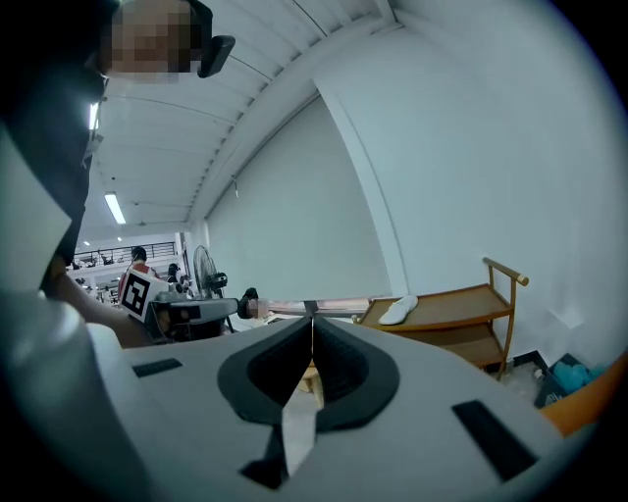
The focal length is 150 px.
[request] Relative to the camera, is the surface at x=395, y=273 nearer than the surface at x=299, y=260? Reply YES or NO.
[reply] YES
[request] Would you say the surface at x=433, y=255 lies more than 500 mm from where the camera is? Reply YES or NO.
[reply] YES
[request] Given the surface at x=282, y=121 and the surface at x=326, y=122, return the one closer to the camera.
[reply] surface at x=326, y=122
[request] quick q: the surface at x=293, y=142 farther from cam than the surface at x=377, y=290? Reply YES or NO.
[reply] YES
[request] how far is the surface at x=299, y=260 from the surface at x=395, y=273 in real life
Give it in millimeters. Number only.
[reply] 863
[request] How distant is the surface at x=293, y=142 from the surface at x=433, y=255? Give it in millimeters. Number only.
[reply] 1488
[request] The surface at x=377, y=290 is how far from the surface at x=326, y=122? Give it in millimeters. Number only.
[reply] 1445
